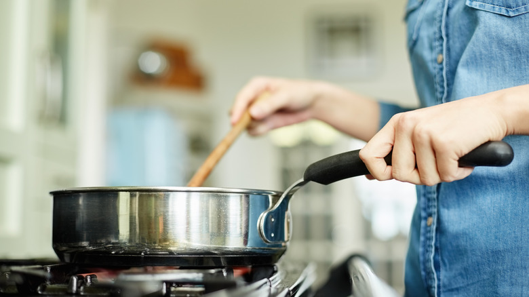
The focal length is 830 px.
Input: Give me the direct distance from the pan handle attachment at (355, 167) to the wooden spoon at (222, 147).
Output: 11.0 in
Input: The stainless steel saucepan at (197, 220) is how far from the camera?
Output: 29.2 in
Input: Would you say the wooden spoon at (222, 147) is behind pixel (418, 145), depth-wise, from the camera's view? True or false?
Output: true
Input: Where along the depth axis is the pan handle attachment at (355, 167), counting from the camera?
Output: 29.2 in
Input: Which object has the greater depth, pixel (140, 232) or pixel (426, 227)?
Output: pixel (426, 227)
